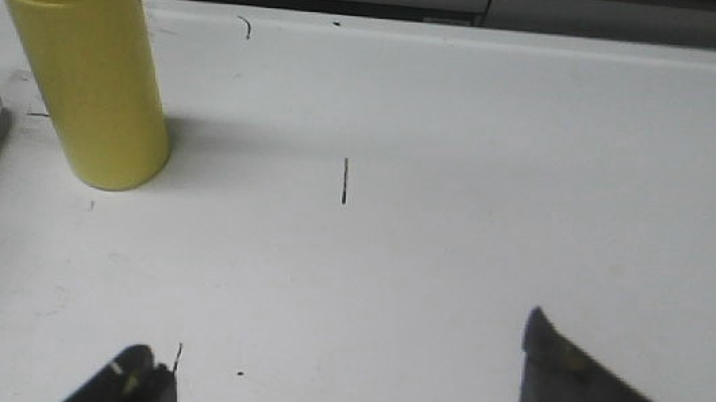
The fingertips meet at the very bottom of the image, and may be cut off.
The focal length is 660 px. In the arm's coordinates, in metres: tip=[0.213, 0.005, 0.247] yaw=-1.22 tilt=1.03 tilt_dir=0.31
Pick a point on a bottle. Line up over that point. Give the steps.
Bottle: at (87, 49)
Going straight down, the gripper lands: below the image
Offset right in the image ≈ -0.113 m
Offset up in the image ≈ 0.210 m
Image right, in the arm's axes = (cos(yaw), sin(yaw)) = (cos(-1.22), sin(-1.22)) = (0.344, -0.939)
Image up, in the arm's axes = (-sin(yaw), cos(yaw)) = (0.939, 0.344)
Move = offset right * image right + offset up * image up = -0.113 * (0.344, -0.939) + 0.210 * (0.939, 0.344) = (0.158, 0.178) m
New position = tip + move = (0.213, 0.005) + (0.158, 0.178) = (0.371, 0.183) m
Distance to move = sqrt(0.158^2 + 0.178^2) = 0.238 m
Already lined up (within 0.02 m)? 0.238 >= 0.02, so no
